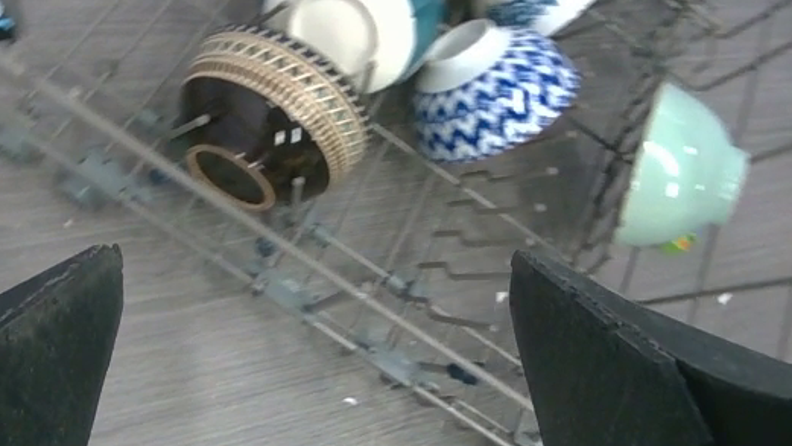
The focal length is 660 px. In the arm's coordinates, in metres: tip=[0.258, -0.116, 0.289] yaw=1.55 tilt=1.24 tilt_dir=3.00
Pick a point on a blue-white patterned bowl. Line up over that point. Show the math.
Blue-white patterned bowl: pixel (497, 84)
Going straight down, the gripper lands at: (164, 358)
Gap right in the image ≈ 0.169 m
Gap up in the image ≈ 0.156 m
Image right, in the arm's axes = (cos(yaw), sin(yaw)) = (cos(1.55), sin(1.55)) = (0.021, 1.000)
Image up, in the arm's axes = (-sin(yaw), cos(yaw)) = (-1.000, 0.021)
Move = gap right × image right + gap up × image up = 0.169 × (0.021, 1.000) + 0.156 × (-1.000, 0.021) = (-0.152, 0.172) m
New position = tip + move = (0.258, -0.116) + (-0.152, 0.172) = (0.106, 0.056) m
Distance to move = √((-0.152)² + 0.172²) = 0.230 m
Lined up already (within 0.02 m)? 0.230 ≥ 0.02, so no
